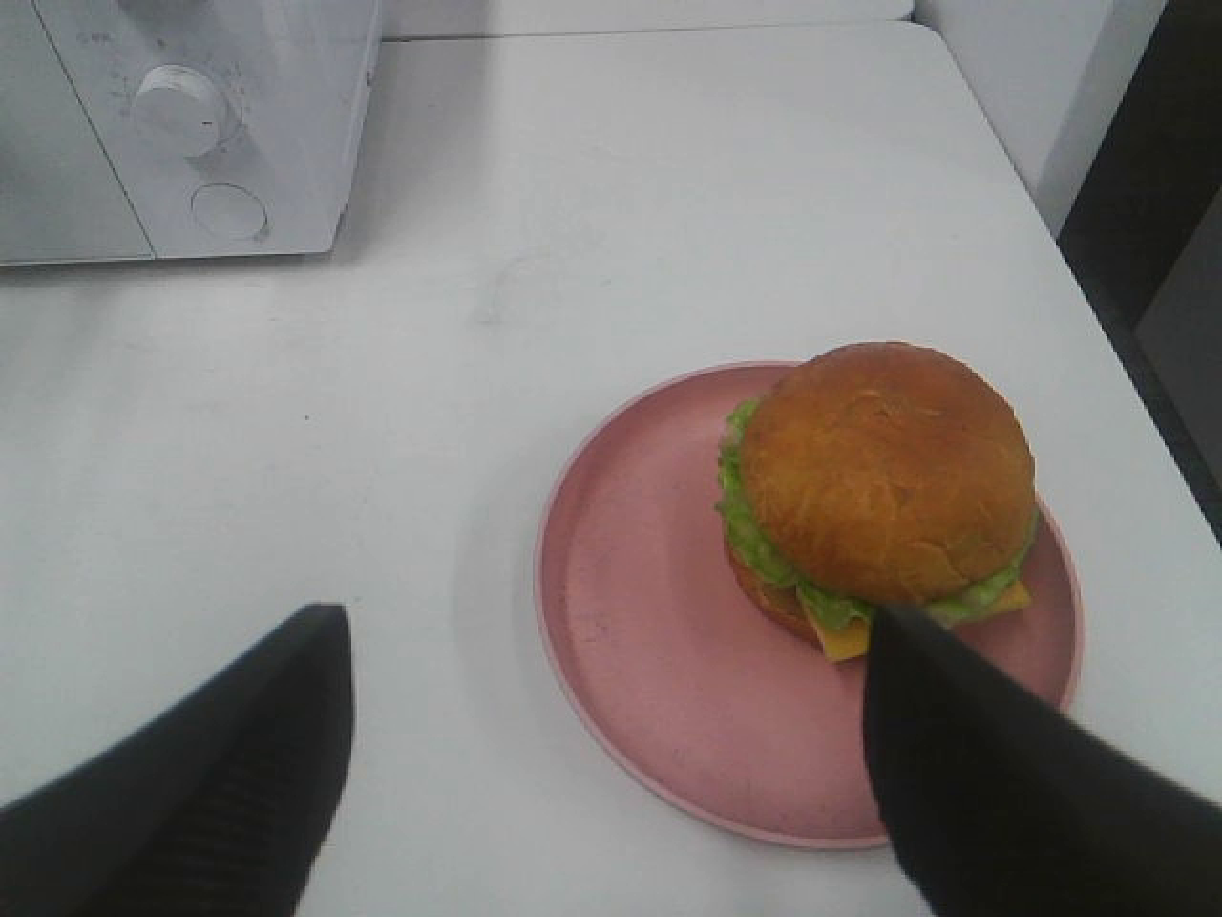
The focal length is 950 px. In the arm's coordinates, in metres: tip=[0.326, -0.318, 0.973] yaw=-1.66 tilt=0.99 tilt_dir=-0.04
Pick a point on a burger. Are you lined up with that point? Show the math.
Burger: pixel (881, 472)
Spot straight below the gripper: below the picture
Gap right in the picture ≈ 0.079 m
Gap up in the picture ≈ 0.119 m
Picture right, in the arm's axes = (cos(yaw), sin(yaw)) = (cos(-1.66), sin(-1.66)) = (-0.089, -0.996)
Picture up, in the arm's axes = (-sin(yaw), cos(yaw)) = (0.996, -0.089)
Move = gap right * picture right + gap up * picture up = 0.079 * (-0.089, -0.996) + 0.119 * (0.996, -0.089) = (0.111, -0.089) m
Goal = tip + move = (0.326, -0.318) + (0.111, -0.089) = (0.437, -0.407) m
Length of the move = sqrt(0.111^2 + (-0.089)^2) = 0.142 m
Lined up (within 0.02 m)? 0.142 >= 0.02, so no
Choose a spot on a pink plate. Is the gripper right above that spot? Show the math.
Pink plate: pixel (631, 631)
Spot straight below the gripper: below the picture
Gap right in the picture ≈ -0.004 m
Gap up in the picture ≈ 0.109 m
Picture right, in the arm's axes = (cos(yaw), sin(yaw)) = (cos(-1.66), sin(-1.66)) = (-0.089, -0.996)
Picture up, in the arm's axes = (-sin(yaw), cos(yaw)) = (0.996, -0.089)
Move = gap right * picture right + gap up * picture up = -0.004 * (-0.089, -0.996) + 0.109 * (0.996, -0.089) = (0.109, -0.006) m
Goal = tip + move = (0.326, -0.318) + (0.109, -0.006) = (0.435, -0.324) m
Length of the move = sqrt(0.109^2 + (-0.006)^2) = 0.109 m
Lined up (within 0.02 m)? 0.109 >= 0.02, so no
